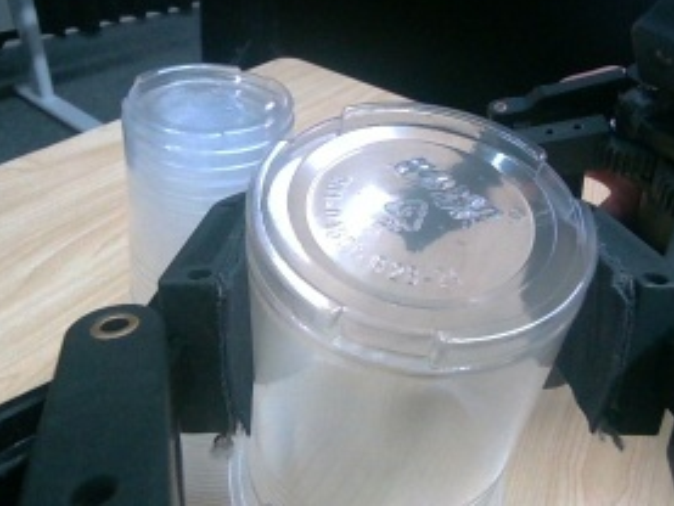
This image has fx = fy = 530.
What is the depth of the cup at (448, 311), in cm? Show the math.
Real size ≈ 4.7 cm
Endpoints: (250, 299), (571, 320)
Size in pixels = √((571 − 250)² + (320 − 299)²) = 322 px
Distance = focal length × real size ÷ size in pixels = 530 × 4.7 ÷ 322 = 7.7 cm
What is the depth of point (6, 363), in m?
0.281
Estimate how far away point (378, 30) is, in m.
1.239
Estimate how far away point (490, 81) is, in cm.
112.4
